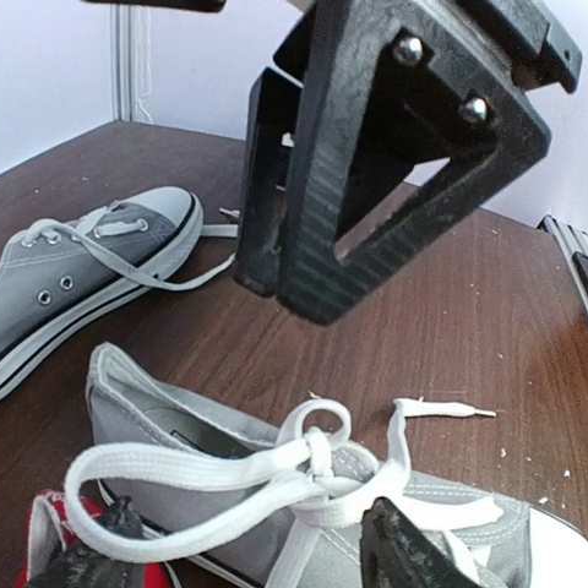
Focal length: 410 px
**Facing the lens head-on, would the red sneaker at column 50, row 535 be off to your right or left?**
right

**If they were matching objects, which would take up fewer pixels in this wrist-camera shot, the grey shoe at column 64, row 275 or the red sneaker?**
the grey shoe

